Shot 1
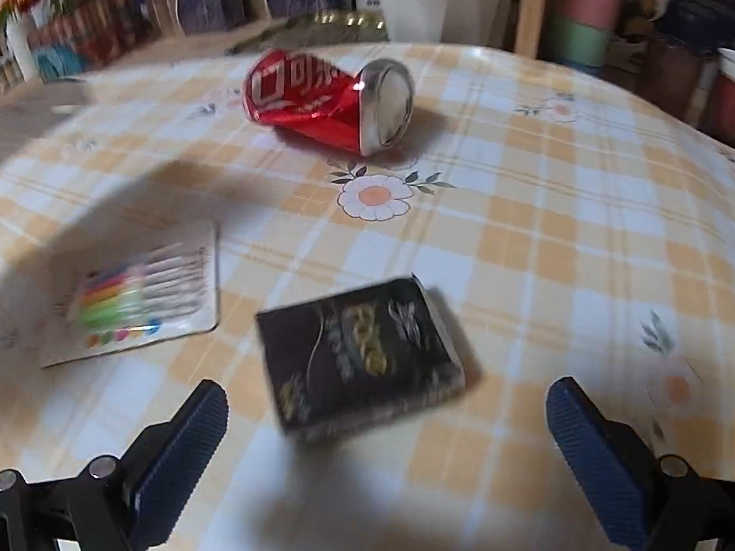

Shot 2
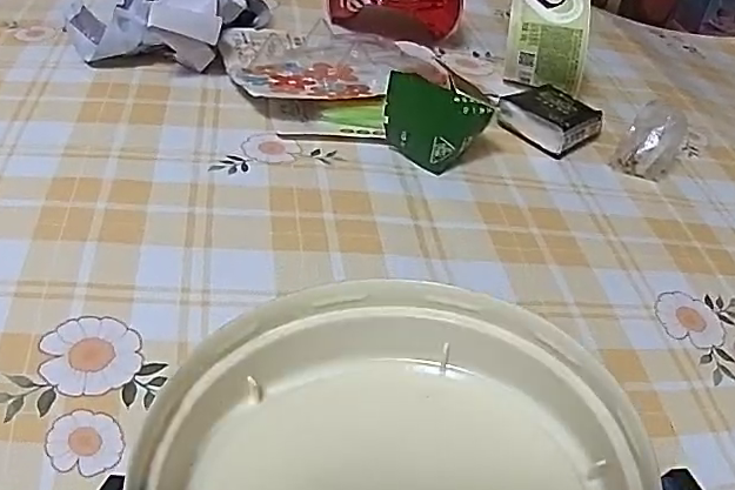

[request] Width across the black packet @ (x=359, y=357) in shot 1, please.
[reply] ~6.4 centimetres
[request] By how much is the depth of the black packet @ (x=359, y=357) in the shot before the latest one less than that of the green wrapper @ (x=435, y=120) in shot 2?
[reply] 23.4 centimetres
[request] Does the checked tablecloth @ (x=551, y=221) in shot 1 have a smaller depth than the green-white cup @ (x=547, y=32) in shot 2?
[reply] yes
